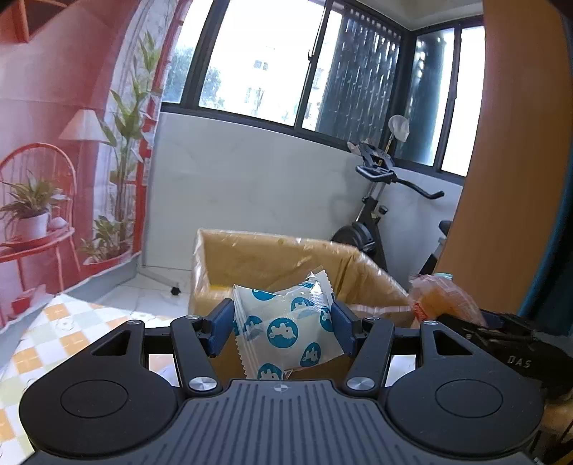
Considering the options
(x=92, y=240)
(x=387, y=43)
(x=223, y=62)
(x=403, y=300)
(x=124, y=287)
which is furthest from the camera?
(x=387, y=43)

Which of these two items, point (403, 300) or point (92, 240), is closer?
point (403, 300)

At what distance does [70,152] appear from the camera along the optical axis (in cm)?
71.2

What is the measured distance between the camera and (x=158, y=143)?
1.388 m

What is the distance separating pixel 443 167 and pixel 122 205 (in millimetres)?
1733

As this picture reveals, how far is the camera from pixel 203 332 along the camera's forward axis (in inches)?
3.93

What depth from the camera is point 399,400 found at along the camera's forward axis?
0.050 meters

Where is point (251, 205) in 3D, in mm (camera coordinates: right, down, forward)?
(-221, -209, 1668)

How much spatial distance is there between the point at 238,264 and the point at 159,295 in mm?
1120

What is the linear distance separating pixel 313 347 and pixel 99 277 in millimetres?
1310

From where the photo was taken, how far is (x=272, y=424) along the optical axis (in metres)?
0.046

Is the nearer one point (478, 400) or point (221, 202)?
point (478, 400)

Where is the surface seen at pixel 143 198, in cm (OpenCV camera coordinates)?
(-75.6, -21.5, 126.1)

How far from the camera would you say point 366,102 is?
1.752 meters

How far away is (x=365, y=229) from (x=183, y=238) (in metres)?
1.109

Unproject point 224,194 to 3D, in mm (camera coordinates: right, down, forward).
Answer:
(-381, -274, 1599)

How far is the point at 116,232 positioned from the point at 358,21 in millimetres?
2199

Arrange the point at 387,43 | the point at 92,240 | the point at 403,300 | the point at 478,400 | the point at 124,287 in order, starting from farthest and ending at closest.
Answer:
1. the point at 387,43
2. the point at 124,287
3. the point at 92,240
4. the point at 403,300
5. the point at 478,400

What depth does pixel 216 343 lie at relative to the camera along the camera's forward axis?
102 millimetres

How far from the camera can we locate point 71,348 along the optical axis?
31.2 centimetres

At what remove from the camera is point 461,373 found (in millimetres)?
55

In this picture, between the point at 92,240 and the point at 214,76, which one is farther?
the point at 214,76

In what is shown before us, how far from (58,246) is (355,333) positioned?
3.681ft
